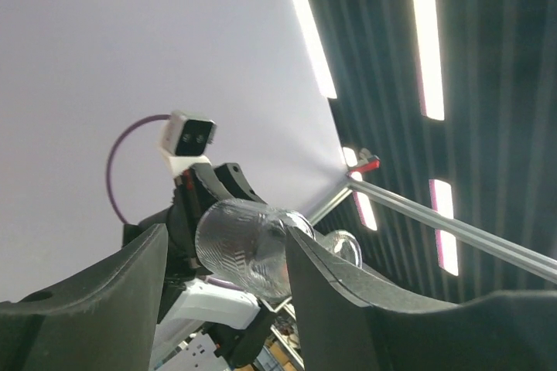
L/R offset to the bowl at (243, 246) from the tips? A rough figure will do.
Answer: right 1 centimeter
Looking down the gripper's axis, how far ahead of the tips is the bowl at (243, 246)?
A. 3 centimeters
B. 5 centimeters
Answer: B
